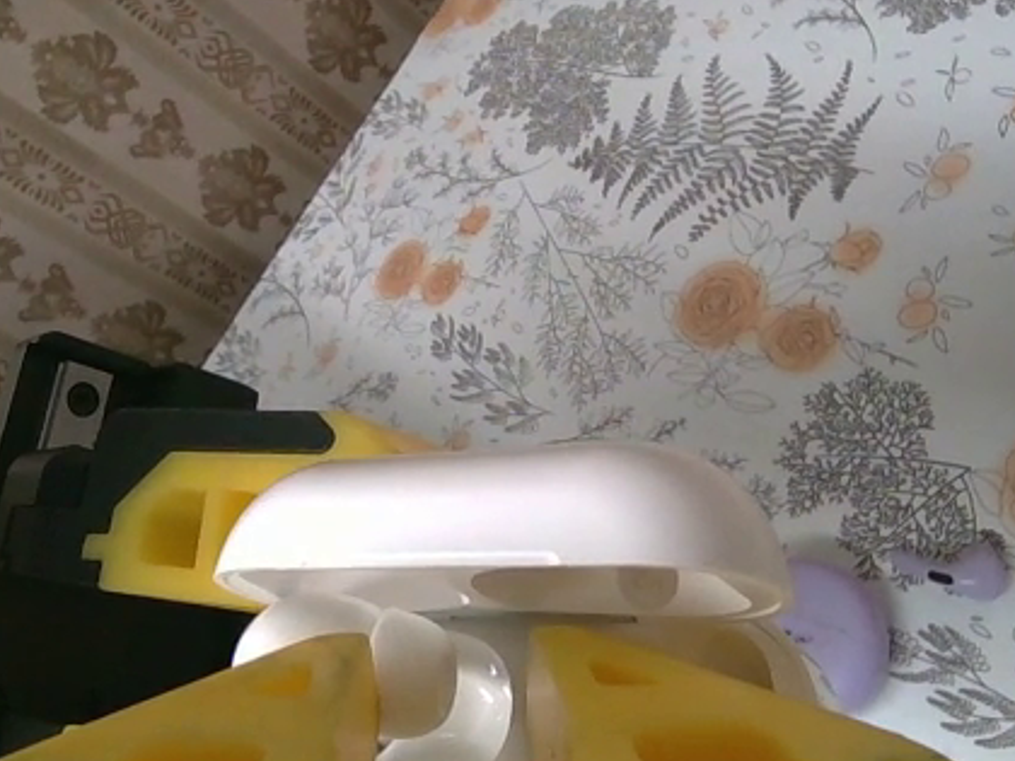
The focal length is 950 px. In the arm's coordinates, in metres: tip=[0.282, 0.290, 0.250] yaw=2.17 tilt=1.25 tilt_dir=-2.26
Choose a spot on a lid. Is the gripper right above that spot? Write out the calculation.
Lid: pixel (506, 518)
Spot straight below the gripper: (451, 672)
Error right in the picture ≈ 0.015 m
Error up in the picture ≈ 0.006 m
Picture right, in the arm's axes = (cos(yaw), sin(yaw)) = (cos(2.17), sin(2.17)) = (-0.564, 0.826)
Picture up, in the arm's axes = (-sin(yaw), cos(yaw)) = (-0.826, -0.564)
Move = error right × picture right + error up × picture up = 0.015 × (-0.564, 0.826) + 0.006 × (-0.826, -0.564) = (-0.013, 0.009) m
Goal = tip + move = (0.282, 0.290) + (-0.013, 0.009) = (0.269, 0.299) m
Length of the move = √((-0.013)² + 0.009²) = 0.016 m
Lined up (within 0.02 m)? 0.016 < 0.02, so yes
